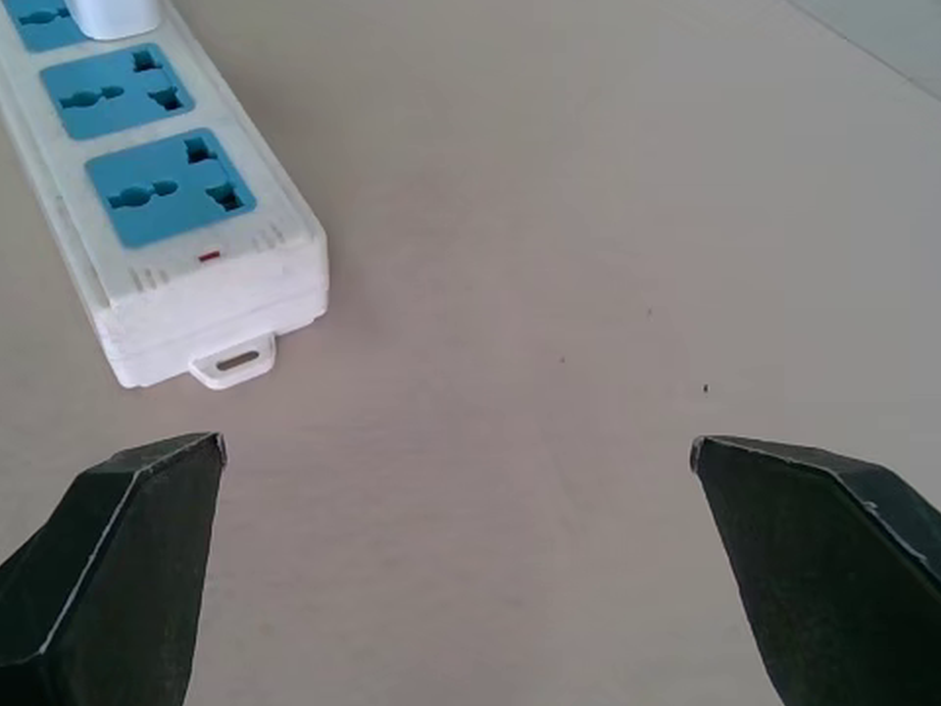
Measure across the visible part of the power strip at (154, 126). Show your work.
Actual span: about 5.8 cm
Opposite edges: (32, 183), (229, 92)
Apparent span = sqrt((229 - 32)^2 + (183 - 92)^2) = 217 px
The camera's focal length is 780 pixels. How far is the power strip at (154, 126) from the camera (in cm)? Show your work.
Depth = focal length * actual span / apparent span = 780 * 5.8 / 217 = 20.8 cm
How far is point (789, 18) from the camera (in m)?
0.333
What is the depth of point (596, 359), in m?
0.219
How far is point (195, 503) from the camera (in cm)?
9.3
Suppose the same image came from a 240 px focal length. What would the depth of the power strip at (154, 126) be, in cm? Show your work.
Depth = focal length * actual span / apparent span = 240 * 5.8 / 217 = 6.4 cm
